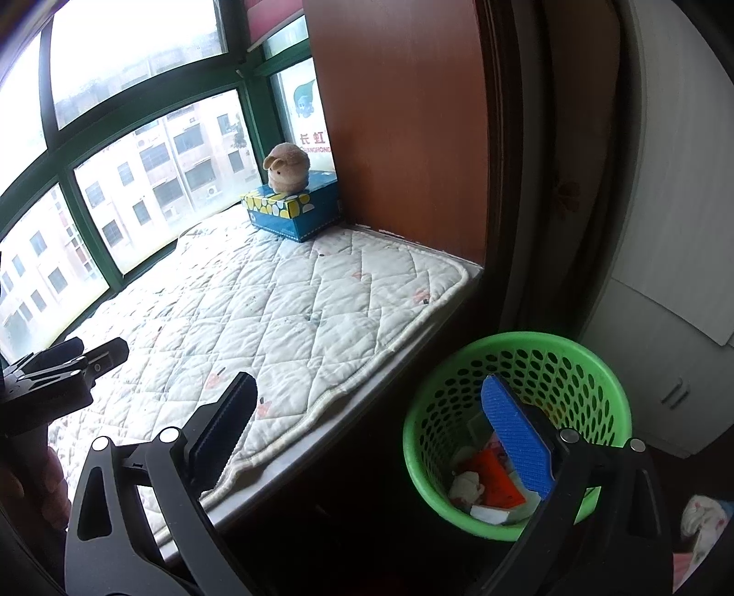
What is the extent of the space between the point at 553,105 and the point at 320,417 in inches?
26.04

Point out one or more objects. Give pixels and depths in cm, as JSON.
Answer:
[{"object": "orange wrapper", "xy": [496, 477], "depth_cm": 32.3}, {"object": "green perforated waste basket", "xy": [519, 362], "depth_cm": 36.0}]

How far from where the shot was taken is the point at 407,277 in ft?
1.277

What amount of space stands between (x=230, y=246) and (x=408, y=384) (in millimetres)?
511

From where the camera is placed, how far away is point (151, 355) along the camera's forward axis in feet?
1.183

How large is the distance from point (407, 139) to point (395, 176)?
0.225 feet

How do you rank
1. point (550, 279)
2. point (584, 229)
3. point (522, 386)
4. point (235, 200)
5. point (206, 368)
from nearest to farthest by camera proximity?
point (206, 368)
point (522, 386)
point (584, 229)
point (550, 279)
point (235, 200)

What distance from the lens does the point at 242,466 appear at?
21.1cm

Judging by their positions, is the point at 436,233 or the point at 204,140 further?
the point at 204,140

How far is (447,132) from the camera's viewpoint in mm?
300

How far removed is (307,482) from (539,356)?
1.106 feet

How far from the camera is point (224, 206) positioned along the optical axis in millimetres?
799

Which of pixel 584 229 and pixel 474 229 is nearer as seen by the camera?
pixel 474 229

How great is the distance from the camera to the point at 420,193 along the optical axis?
0.393 m

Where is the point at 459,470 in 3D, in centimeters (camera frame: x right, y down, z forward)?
(14.4, 27.9, 37.4)

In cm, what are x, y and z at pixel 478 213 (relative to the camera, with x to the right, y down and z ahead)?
(14.4, -10.9, 34.2)

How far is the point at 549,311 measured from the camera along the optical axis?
69.1cm

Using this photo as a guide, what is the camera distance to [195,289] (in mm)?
486
